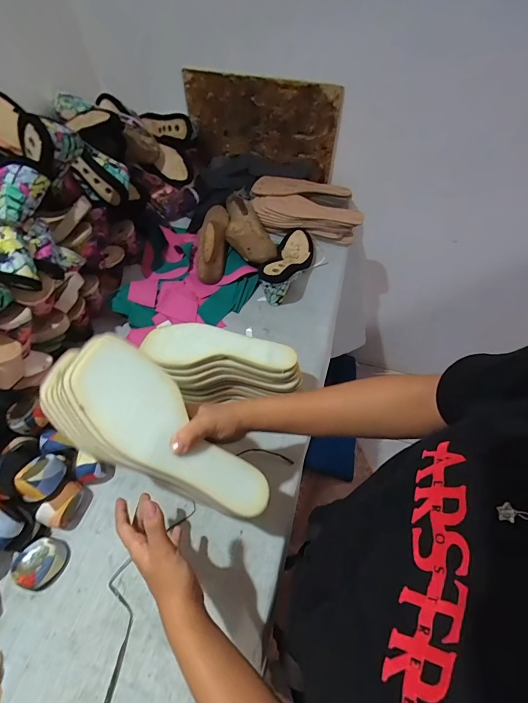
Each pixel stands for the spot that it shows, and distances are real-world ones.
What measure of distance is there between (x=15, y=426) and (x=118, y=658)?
1.104 ft

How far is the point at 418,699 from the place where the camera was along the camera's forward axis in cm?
15.3

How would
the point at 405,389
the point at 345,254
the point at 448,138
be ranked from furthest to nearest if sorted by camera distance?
the point at 345,254
the point at 448,138
the point at 405,389

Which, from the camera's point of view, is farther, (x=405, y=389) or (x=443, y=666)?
(x=405, y=389)

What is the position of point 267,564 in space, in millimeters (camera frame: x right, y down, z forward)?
(4, 289, 486)

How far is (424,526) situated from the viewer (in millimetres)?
208

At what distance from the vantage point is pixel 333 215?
81.4 cm

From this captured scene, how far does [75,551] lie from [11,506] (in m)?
0.108

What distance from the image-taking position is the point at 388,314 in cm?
123.8

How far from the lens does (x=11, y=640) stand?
447 millimetres

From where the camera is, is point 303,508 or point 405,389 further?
point 303,508

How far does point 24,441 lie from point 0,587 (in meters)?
0.192

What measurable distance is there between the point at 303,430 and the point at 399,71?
35.3 cm

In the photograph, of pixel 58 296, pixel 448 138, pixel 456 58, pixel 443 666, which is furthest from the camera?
pixel 58 296

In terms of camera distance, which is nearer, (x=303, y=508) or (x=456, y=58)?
(x=456, y=58)

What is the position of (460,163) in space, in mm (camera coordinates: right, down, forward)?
(311, -299, 569)

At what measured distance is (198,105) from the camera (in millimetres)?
832

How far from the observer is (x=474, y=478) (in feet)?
0.656

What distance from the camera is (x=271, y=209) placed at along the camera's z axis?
836 millimetres

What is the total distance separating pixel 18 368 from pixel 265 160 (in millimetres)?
717

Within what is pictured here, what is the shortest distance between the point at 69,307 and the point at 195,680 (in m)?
0.544

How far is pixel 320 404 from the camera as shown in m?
0.400

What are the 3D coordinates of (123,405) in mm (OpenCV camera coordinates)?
(-131, 50, 334)
